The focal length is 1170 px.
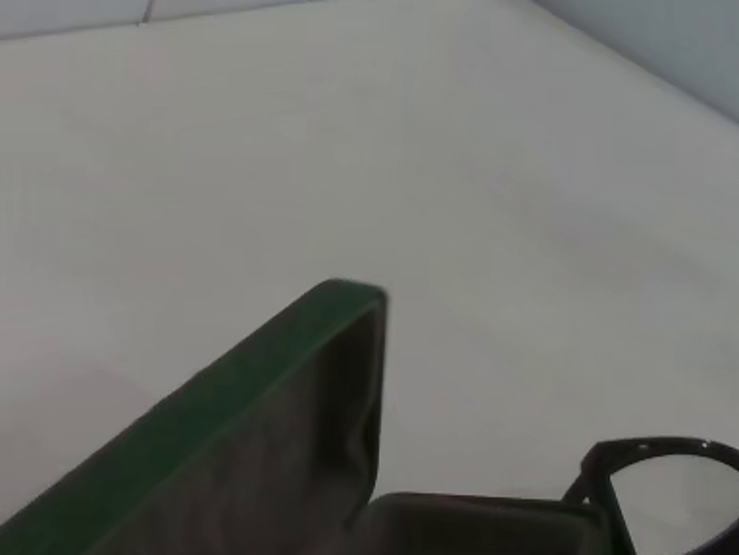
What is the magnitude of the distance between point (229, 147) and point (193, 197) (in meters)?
0.048

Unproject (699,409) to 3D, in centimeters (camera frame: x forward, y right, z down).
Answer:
(45.4, 12.4, 5.0)

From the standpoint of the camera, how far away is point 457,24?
707 mm

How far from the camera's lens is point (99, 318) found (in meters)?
0.342

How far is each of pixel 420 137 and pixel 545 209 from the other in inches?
2.60

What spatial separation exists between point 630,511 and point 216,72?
0.256 metres

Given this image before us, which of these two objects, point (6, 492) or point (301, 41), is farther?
point (301, 41)

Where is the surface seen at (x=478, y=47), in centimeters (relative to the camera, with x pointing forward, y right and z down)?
(68.8, 6.3, -13.4)

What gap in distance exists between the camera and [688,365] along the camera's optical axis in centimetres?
47.9

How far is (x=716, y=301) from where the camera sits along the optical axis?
541 mm

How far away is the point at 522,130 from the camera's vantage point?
24.10 inches

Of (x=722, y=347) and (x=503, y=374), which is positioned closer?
(x=503, y=374)

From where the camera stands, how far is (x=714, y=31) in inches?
30.30

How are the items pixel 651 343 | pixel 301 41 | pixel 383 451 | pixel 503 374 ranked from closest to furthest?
pixel 383 451 → pixel 503 374 → pixel 651 343 → pixel 301 41

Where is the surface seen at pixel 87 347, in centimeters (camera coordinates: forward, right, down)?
(33.0, -8.0, 2.0)

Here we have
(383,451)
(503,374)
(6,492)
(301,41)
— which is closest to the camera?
(6,492)

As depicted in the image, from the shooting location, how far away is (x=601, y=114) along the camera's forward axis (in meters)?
0.685

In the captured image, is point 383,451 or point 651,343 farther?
point 651,343

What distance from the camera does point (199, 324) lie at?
1.183 ft

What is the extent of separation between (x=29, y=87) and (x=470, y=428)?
20.5cm

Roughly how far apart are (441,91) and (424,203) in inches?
5.04

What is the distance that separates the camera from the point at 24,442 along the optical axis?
0.291 m
